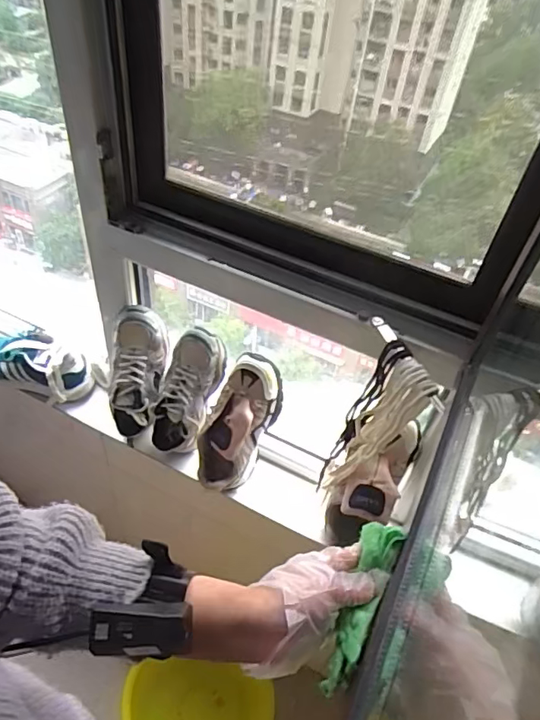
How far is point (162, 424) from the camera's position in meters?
0.975

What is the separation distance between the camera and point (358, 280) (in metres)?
0.785

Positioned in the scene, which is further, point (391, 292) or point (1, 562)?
point (391, 292)

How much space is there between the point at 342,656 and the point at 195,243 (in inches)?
24.71

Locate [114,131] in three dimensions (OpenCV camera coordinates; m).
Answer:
(-0.224, -0.322, 0.800)

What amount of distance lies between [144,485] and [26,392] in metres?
0.320

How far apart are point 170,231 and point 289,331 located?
0.404m

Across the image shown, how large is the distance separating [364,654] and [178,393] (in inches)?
24.11

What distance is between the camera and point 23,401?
3.737 feet

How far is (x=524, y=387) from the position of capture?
2.334 ft

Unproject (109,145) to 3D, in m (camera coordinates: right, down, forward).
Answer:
(-0.234, -0.307, 0.809)

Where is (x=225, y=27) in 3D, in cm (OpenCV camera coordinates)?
(-5.9, -41.7, 73.6)

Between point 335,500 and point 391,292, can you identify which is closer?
point 391,292

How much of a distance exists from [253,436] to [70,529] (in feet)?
1.821

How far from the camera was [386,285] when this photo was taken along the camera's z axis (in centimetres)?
77.5

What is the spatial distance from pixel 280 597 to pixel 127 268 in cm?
68.5

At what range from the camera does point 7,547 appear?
0.358 metres

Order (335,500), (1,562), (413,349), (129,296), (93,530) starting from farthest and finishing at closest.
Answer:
(129,296) > (335,500) > (413,349) > (93,530) > (1,562)

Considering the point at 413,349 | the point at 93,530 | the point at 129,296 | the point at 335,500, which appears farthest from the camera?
the point at 129,296

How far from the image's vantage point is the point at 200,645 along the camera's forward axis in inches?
14.62

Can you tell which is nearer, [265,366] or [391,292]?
[391,292]

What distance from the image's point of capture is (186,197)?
0.859 metres

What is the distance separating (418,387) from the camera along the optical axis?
660mm
